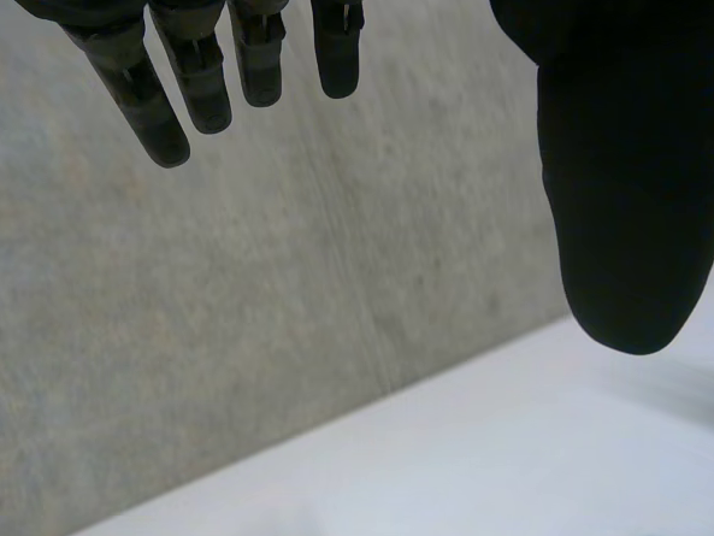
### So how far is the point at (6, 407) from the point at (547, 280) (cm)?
79.9cm.

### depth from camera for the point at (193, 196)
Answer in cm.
62.2cm.

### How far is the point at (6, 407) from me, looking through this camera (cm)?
57.0cm.

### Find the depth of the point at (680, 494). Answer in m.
0.411m.

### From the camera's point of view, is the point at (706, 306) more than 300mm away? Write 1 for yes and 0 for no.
1

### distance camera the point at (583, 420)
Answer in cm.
52.5cm.

